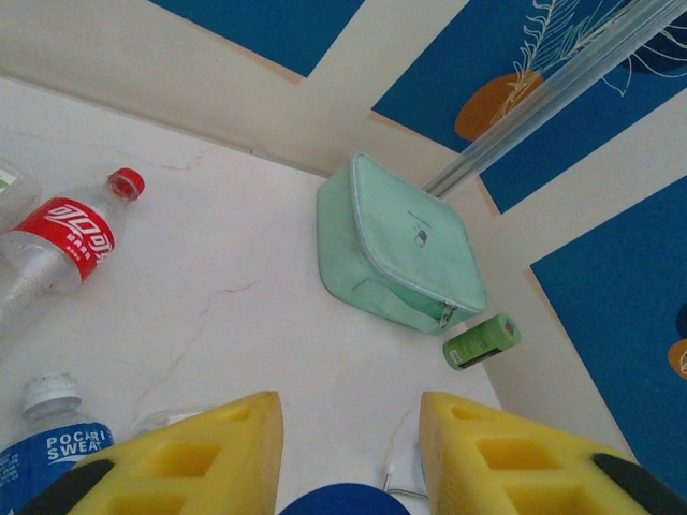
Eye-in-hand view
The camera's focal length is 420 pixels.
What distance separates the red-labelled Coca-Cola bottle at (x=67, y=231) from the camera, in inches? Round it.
The red-labelled Coca-Cola bottle at (x=67, y=231) lies at roughly 12 inches from the camera.
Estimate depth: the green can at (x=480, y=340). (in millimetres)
The distance between the lens and the green can at (x=480, y=340) is 607 millimetres.
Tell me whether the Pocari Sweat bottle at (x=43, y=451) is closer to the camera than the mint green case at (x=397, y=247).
Yes
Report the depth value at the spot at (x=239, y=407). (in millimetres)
The range from the camera to the spot at (x=239, y=407) is 84 millimetres.
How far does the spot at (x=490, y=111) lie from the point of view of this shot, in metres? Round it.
In camera coordinates, the spot at (x=490, y=111) has a depth of 0.74 metres.
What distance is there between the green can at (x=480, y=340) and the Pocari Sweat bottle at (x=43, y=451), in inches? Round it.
The straight-line distance between the green can at (x=480, y=340) and the Pocari Sweat bottle at (x=43, y=451) is 20 inches.
